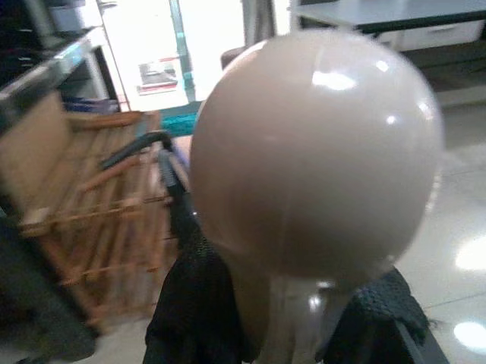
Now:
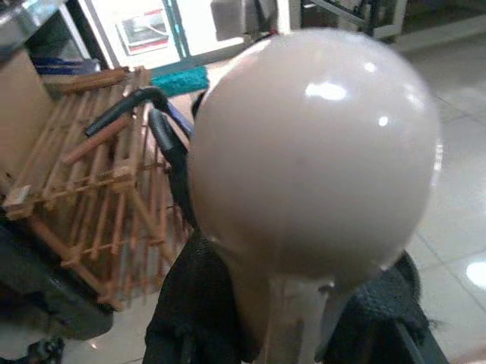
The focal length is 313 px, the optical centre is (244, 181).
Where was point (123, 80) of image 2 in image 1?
[136, 122]
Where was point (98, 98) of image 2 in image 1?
[113, 136]
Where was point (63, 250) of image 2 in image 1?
[65, 270]
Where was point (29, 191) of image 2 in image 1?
[48, 212]
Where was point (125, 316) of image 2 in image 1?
[112, 340]
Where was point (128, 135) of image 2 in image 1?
[137, 172]
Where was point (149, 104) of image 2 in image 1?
[158, 145]
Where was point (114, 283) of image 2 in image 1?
[105, 307]
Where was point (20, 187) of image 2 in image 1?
[39, 209]
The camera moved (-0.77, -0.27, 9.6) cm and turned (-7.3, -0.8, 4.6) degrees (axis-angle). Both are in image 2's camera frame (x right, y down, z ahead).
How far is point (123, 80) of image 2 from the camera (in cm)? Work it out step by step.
Match in image 1: (136, 122)
Lens distortion: small
With the camera's turn undone = (136, 122) rotated by (7.3, 0.8, -4.6) degrees = (131, 89)
Shift in y = 89 - 80 = 9 px, too small to triangulate
Depth ≈ 90.4 cm
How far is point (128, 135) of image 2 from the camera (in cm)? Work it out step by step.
Match in image 1: (137, 172)
Lens distortion: small
With the camera's turn undone = (137, 172) rotated by (7.3, 0.8, -4.6) degrees = (139, 140)
Shift in x = 139 - 128 = 11 px
Pixels from centre = 139 - 244 = -105 px
Depth = (focal length × move right - pixels from centre × move ahead) / shift = (313 × (-0.77) - (-105) × 9.6) / 11 = (-241.01 - (-1008)) / 11 = 766.99 / 11 = 69.7 cm
